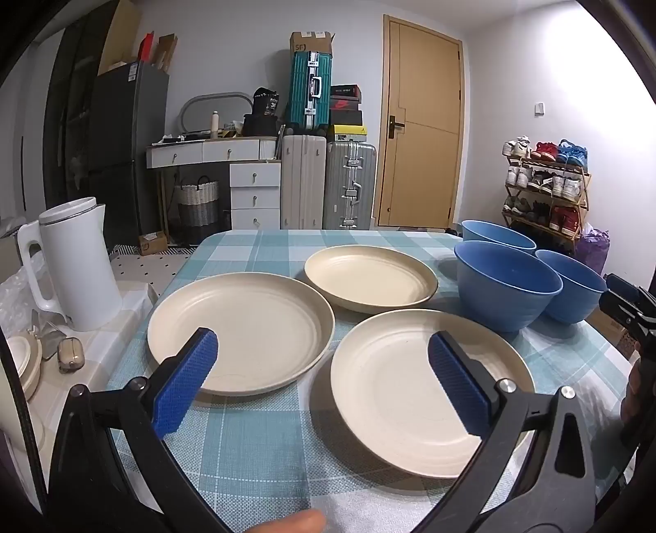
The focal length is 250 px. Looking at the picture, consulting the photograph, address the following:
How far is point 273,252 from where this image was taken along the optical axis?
1.654 feet

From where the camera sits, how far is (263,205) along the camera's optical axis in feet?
5.933

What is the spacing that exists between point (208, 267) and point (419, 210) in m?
2.562

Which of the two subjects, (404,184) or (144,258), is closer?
(144,258)

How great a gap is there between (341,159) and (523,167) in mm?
1434

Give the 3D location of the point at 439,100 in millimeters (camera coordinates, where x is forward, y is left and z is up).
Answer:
(2153, -1295, 1704)

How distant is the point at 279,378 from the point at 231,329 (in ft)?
0.300

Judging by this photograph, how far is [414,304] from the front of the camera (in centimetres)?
29.5

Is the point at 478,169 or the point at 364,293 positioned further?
the point at 478,169

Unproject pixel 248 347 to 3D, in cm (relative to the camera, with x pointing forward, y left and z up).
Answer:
(24.9, 7.8, -9.8)

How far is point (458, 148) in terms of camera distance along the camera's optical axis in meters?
2.372

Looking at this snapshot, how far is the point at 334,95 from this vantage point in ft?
5.649

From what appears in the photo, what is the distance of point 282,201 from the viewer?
5.970 ft

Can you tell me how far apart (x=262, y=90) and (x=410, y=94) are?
5.033ft

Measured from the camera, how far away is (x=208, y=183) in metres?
1.719

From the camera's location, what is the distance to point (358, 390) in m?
0.198

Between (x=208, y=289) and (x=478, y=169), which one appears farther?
(x=478, y=169)
